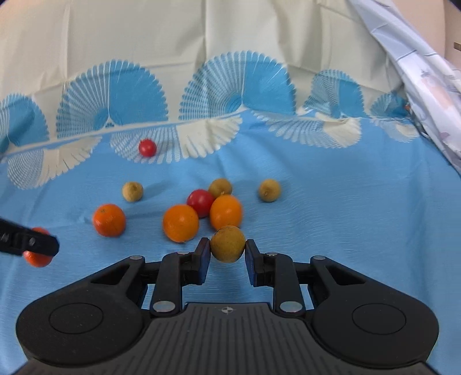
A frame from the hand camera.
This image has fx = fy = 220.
Q1. Sorting objects by depth in ascending order, with depth measured from the camera, which comes last, the red fruit at column 200, row 202 or the small tan-brown longan at column 228, row 244?
A1. the red fruit

Q2. Towing the brown longan at column 220, row 187 and the small tan-brown longan at column 228, row 244 away from the lens together, is the brown longan at column 220, row 187 the trailing one?
A2. no

